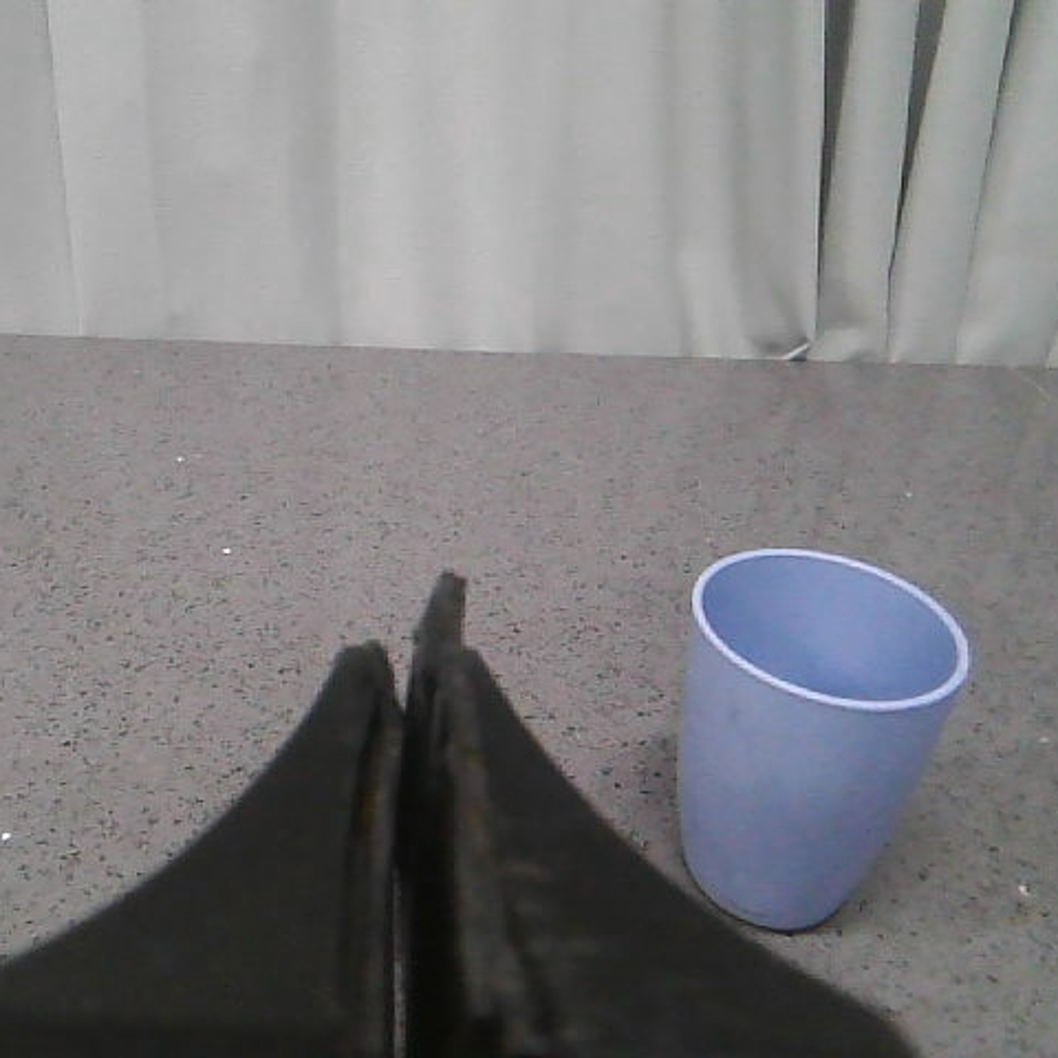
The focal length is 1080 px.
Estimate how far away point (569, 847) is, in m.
0.08
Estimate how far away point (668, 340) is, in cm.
79.5
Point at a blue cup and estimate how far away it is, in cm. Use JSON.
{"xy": [816, 739], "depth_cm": 30.1}
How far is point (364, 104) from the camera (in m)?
0.72
